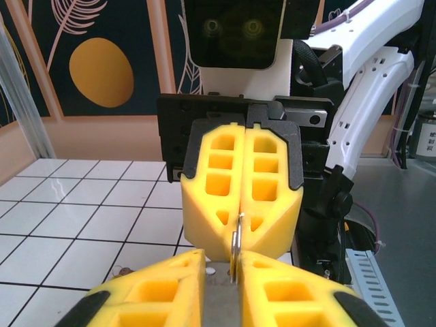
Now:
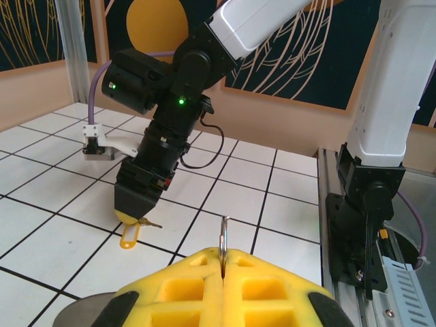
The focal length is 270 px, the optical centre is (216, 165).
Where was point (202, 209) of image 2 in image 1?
[179, 244]
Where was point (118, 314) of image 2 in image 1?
on the gripper
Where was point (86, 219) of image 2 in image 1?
[72, 283]
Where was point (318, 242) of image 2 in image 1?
[288, 249]
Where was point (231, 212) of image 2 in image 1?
hidden
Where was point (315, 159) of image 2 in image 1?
hidden
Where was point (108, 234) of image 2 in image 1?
hidden
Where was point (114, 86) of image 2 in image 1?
moved
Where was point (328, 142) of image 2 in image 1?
hidden
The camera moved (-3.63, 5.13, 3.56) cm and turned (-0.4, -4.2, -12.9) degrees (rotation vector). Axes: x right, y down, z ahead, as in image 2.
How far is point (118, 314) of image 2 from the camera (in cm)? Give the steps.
Same point in image 1: it moves with the camera, so can't triangulate
Depth ≈ 5.6 cm
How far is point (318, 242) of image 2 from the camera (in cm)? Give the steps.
Same point in image 1: (288, 249)
Lens distortion: small
Corrected for the turn = (288, 249) rotated by (0.4, 4.2, 12.9) degrees = (288, 265)
Shift in x = 288 - 318 = -30 px
Pixels from centre = 288 - 216 = 72 px
Depth = (focal length · move right - pixels from centre · move ahead) / shift = (270 · (-3.63) - 72 · 3.56) / (-30) = (-980.1 - 256.32) / (-30) = -1236.42 / (-30) = 41.2 cm
